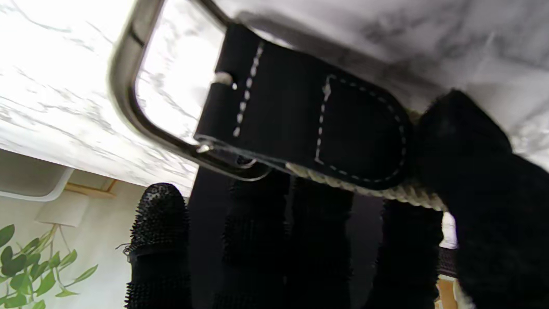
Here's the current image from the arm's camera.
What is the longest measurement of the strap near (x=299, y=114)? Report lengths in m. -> 0.057 metres.
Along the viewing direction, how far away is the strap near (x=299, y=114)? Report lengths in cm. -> 7.6 centimetres.
